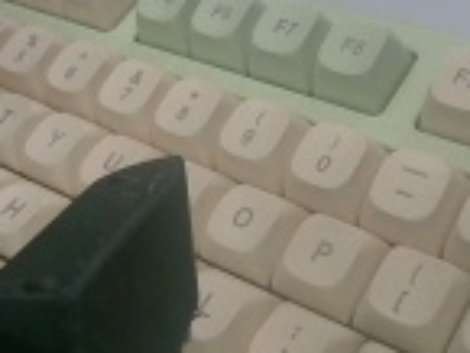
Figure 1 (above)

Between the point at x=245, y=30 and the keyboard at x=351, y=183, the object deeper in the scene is the point at x=245, y=30.
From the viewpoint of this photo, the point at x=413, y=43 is 16 centimetres away.
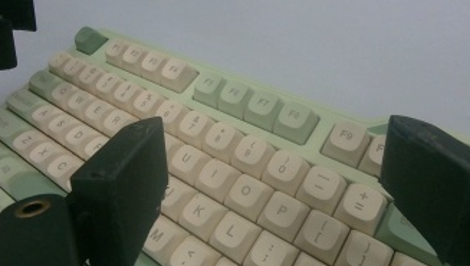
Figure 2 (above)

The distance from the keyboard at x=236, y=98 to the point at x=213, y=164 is 4 centimetres.
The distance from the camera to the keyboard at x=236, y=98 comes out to 17 centimetres.
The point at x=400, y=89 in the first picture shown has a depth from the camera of 16 centimetres.
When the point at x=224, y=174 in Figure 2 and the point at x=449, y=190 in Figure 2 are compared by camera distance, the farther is the point at x=224, y=174 in Figure 2.
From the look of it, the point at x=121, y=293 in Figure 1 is 8 centimetres from the camera.
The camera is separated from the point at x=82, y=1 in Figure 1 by 20 centimetres.
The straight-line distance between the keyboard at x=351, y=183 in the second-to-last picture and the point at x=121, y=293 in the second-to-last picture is 7 centimetres.
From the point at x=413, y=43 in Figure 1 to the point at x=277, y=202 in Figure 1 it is 5 centimetres.
